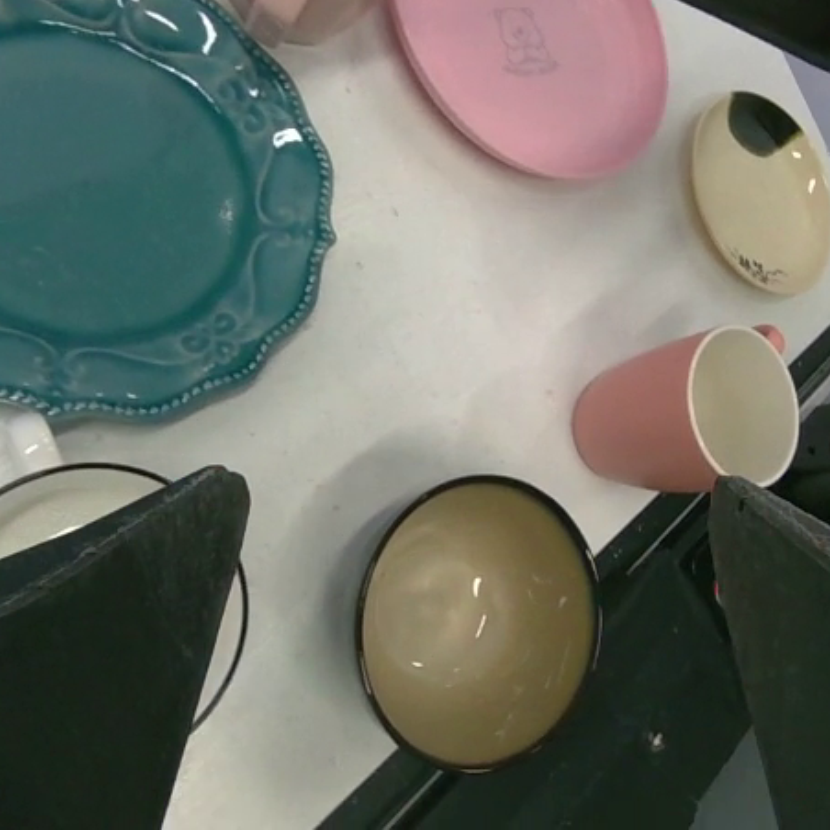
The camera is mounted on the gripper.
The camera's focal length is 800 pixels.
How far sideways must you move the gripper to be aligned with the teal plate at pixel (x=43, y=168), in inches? left: 7.2 in
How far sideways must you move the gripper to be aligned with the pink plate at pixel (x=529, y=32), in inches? right: 0.7 in
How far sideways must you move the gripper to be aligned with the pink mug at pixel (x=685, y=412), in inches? right: 3.6 in
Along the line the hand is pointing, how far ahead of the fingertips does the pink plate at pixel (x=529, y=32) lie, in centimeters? about 39.9 cm
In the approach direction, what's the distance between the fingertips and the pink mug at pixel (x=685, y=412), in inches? about 6.0 in
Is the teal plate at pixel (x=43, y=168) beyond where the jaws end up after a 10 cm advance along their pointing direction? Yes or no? yes
